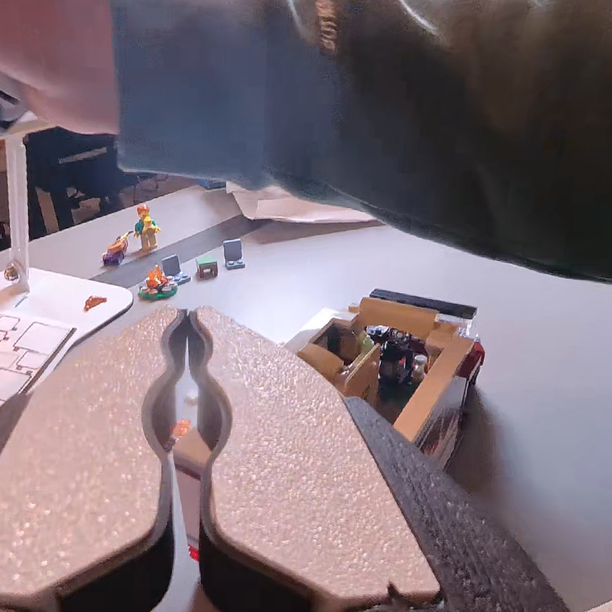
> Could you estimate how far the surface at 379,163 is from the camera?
21.8 cm
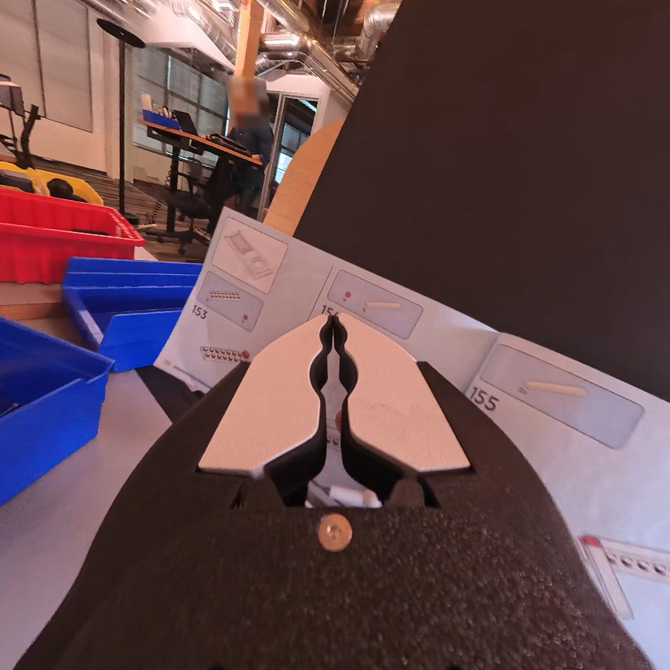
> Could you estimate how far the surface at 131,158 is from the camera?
497.7 cm
